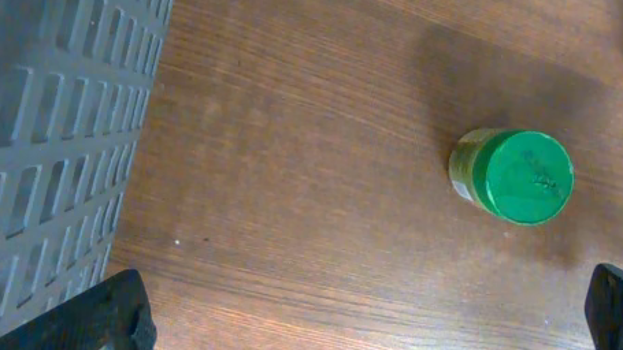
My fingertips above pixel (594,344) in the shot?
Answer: Yes.
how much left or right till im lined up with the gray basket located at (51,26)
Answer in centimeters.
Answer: From here, 11.7 centimeters to the left.
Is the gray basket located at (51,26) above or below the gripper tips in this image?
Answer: The gray basket located at (51,26) appears above the gripper tips in the image.
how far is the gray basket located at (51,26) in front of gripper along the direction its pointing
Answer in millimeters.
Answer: Still 91 millimeters.
